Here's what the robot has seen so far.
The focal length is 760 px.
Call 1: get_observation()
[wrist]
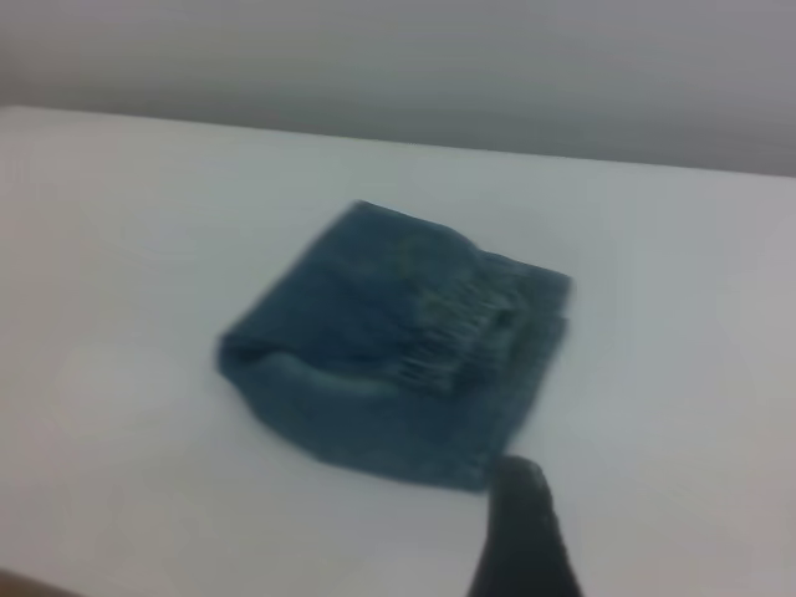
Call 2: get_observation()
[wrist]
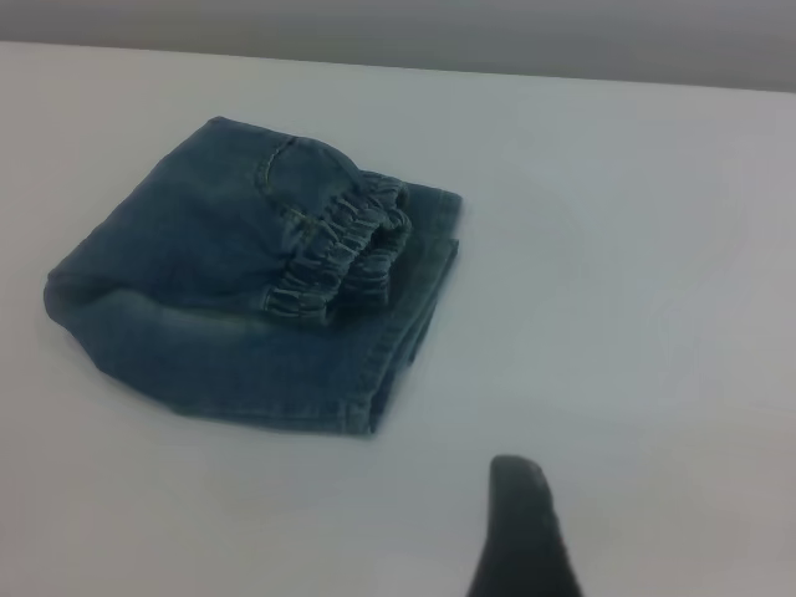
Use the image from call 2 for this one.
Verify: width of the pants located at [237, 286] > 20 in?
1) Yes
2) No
2

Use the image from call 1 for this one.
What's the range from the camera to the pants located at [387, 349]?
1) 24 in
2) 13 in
1

